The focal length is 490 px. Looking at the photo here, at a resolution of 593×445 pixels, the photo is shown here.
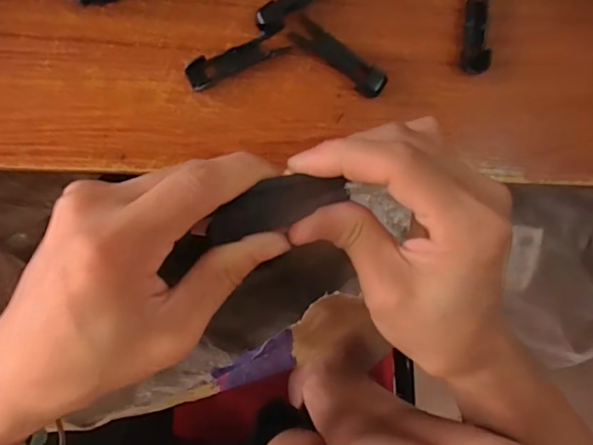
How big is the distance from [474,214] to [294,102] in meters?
0.127

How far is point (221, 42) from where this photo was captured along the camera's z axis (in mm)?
254

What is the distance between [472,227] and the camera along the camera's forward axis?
0.556 feet

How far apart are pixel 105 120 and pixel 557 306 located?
29.54 inches

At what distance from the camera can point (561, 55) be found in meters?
0.283

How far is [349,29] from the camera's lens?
26.1cm

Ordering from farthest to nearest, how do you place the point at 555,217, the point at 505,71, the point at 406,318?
the point at 555,217 > the point at 505,71 > the point at 406,318

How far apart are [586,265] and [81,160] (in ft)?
2.495

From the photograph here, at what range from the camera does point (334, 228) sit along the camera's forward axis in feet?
0.616

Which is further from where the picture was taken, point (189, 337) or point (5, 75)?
point (5, 75)

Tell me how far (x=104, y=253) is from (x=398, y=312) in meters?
0.109

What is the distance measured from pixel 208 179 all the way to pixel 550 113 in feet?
0.721

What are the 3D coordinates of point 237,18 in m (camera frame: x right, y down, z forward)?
(-0.031, -0.107, 0.254)

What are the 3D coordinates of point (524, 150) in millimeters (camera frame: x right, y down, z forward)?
(131, -42, 280)

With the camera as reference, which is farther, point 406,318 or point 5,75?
point 5,75

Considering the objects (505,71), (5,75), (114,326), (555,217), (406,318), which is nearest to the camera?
(114,326)

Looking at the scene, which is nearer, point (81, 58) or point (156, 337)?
point (156, 337)

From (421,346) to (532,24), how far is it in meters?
0.199

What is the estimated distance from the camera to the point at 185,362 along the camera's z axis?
1.154 ft

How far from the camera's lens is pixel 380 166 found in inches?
6.80

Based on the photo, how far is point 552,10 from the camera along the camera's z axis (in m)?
0.277

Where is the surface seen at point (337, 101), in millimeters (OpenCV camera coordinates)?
(22, -65, 264)

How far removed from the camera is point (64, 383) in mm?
170
